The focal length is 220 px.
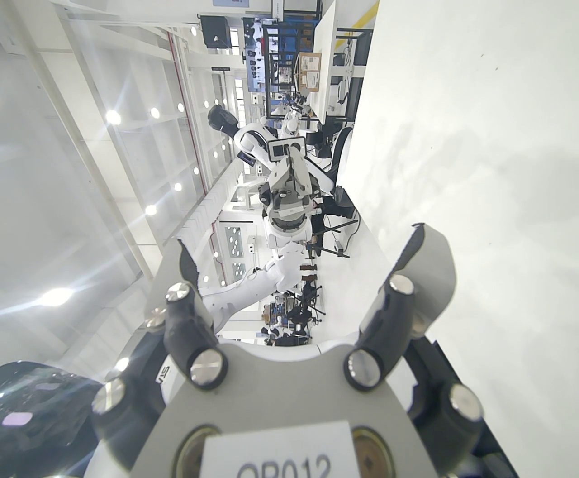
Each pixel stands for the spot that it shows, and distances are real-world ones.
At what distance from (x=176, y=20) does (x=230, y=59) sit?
50.71 inches

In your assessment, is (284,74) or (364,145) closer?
(364,145)

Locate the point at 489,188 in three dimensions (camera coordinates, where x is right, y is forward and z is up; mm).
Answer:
(186, 193, 36)

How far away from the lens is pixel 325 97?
1.354 metres

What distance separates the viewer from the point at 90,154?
10.399 feet

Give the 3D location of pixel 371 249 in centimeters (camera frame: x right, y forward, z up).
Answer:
(79.7, 205.5, -21.9)

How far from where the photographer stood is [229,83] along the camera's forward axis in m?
5.175

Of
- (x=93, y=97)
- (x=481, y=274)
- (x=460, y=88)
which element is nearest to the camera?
(x=481, y=274)

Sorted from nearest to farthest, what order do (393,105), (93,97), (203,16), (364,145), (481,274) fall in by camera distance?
(481,274) < (393,105) < (364,145) < (93,97) < (203,16)

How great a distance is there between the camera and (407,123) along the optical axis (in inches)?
12.69

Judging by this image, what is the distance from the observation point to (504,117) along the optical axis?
18.1cm

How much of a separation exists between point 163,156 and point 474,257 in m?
5.415

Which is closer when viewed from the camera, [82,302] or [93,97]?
[93,97]

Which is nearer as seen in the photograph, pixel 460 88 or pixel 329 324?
pixel 460 88

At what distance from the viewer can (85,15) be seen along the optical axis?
291.0 cm

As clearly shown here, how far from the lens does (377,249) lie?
194.6cm

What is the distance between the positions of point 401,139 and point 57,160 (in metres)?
4.310

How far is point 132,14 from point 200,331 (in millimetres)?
5335

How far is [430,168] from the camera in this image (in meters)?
0.272

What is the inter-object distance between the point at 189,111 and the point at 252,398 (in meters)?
6.199

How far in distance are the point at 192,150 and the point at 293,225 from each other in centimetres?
597.9

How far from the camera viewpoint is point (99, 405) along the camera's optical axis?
5.9 centimetres

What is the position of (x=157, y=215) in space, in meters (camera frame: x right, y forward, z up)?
(-2.906, 4.344, 0.259)
